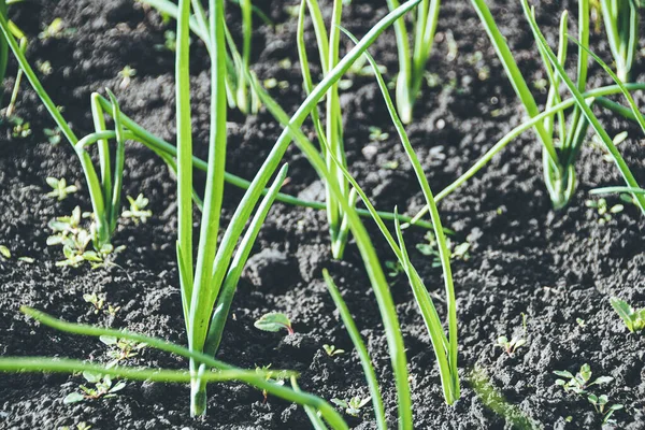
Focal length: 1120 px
> How much length does the curved green stalk located at (239, 268) have? A rough figure will do.
13 centimetres.
> If I'm looking through this camera, how far away is the young green sprout located at (96, 390)? A rough figure will do.
73 centimetres.
> How much length does the green grass blade located at (228, 176) have? A rough figure will do.
26 centimetres.
> depth from camera for the curved green stalk located at (239, 268)
A rough figure will do.
72 centimetres.
